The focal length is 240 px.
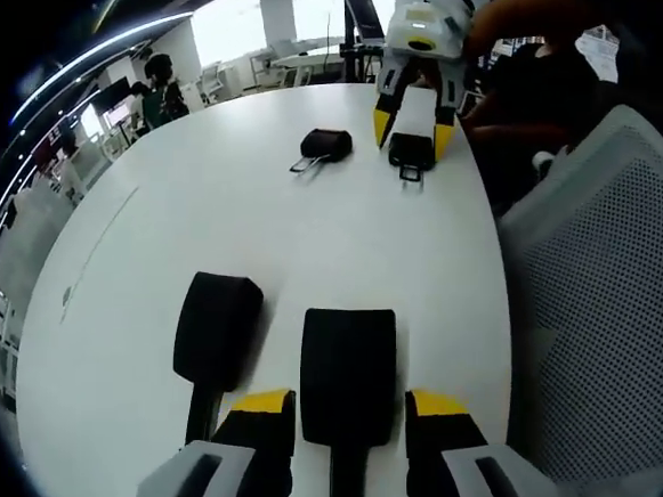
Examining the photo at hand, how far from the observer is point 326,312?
0.126 metres

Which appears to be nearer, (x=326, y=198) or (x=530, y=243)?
(x=530, y=243)

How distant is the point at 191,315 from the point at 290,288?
7.3 cm

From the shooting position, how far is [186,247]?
21.4cm

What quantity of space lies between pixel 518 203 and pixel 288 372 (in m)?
0.241

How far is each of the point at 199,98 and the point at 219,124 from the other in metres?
3.482

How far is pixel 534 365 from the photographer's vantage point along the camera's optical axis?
11.4 centimetres

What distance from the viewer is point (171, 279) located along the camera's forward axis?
192 millimetres

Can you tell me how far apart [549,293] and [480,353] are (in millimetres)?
78

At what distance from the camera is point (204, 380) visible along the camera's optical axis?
0.115 m

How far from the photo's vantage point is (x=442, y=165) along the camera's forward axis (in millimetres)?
248

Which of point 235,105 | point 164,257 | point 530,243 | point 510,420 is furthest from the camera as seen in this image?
point 235,105

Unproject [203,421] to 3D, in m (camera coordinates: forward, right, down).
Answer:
(0.111, -0.087, 0.108)

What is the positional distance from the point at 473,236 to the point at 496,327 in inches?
3.24

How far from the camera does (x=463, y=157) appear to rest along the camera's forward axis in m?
0.259

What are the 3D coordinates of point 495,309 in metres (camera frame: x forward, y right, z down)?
(0.140, 0.118, 0.041)

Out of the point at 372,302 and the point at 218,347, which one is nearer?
the point at 218,347

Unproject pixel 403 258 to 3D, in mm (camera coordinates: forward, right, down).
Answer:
(176, 54, 7)

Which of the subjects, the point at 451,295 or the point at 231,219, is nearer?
the point at 451,295

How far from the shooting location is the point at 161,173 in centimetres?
34.9

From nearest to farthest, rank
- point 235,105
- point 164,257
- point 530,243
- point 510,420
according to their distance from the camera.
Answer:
point 510,420 < point 530,243 < point 164,257 < point 235,105

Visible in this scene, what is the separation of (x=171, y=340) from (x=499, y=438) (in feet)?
0.815

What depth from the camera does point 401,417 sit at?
109mm
